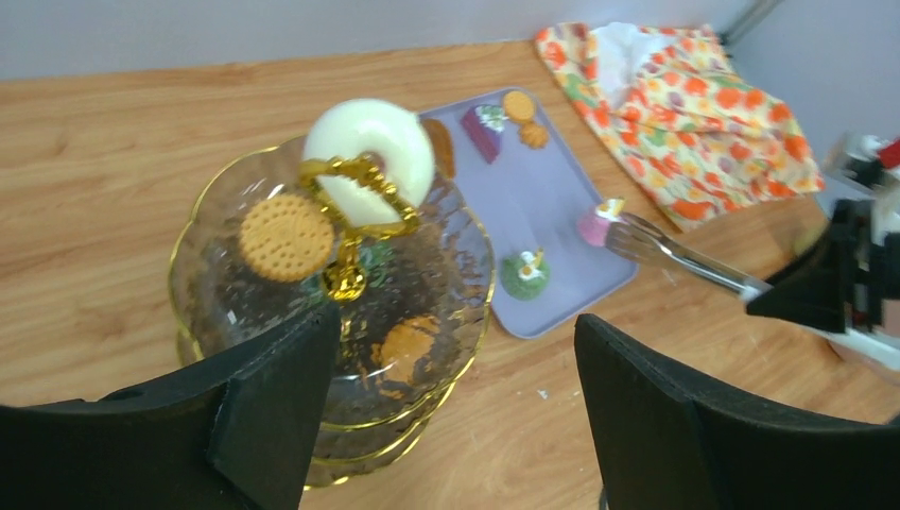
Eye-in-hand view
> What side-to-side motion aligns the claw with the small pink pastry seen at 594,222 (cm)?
Close to 14.5 centimetres right.
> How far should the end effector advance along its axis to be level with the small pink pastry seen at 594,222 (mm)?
About 275 millimetres, forward only.
